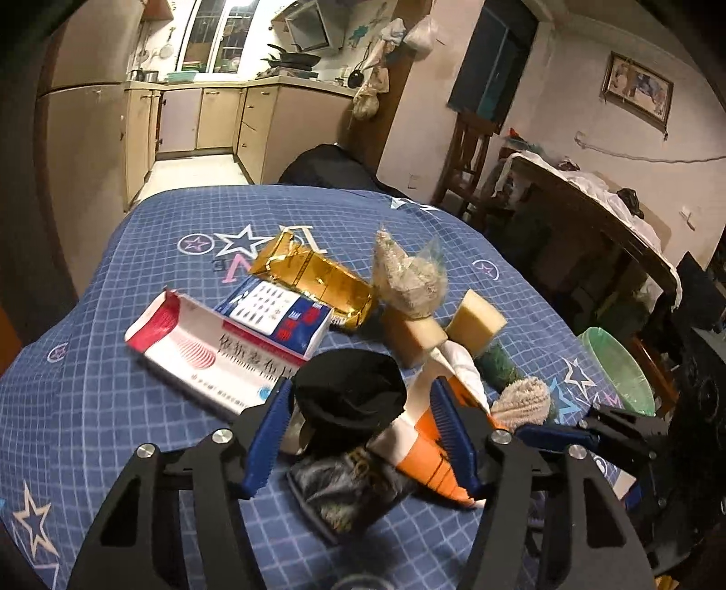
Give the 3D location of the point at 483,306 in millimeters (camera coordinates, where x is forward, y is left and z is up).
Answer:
(239, -112, 4)

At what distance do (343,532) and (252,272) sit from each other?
0.656 ft

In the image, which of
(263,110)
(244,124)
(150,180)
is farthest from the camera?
(244,124)

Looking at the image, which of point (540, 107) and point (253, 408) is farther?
point (540, 107)

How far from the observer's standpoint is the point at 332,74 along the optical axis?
4.801 feet

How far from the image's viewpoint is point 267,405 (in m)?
0.092

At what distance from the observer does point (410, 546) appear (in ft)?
0.380

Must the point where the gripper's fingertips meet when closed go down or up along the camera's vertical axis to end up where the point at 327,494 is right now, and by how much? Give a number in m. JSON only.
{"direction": "down", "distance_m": 0.058}

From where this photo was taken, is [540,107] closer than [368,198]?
No

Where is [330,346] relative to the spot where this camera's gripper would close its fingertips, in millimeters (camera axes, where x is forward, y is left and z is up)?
(82, 24, 7)

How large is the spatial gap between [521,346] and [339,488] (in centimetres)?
25.8

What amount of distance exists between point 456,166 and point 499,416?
1879 mm

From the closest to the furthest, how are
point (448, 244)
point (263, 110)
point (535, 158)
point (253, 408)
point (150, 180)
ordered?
point (253, 408)
point (448, 244)
point (535, 158)
point (263, 110)
point (150, 180)

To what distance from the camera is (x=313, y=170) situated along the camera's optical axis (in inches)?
47.73

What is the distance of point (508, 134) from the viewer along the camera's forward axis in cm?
171.0

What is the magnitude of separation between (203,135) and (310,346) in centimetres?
306.5

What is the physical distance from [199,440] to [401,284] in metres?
0.170

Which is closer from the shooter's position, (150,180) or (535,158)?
(535,158)

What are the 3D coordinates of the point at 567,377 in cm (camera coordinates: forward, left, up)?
(26.6, -25.1, -8.2)

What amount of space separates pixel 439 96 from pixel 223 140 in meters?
2.201

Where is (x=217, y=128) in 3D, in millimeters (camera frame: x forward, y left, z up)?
(2102, 1477, 1858)

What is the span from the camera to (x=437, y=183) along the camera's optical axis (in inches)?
68.31

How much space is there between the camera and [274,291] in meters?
0.202

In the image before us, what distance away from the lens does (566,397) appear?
241 millimetres

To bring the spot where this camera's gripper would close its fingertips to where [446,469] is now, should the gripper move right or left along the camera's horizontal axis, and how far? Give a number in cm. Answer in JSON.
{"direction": "right", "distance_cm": 4.8}

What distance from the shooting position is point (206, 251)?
0.843ft

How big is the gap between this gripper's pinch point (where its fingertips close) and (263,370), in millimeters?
70
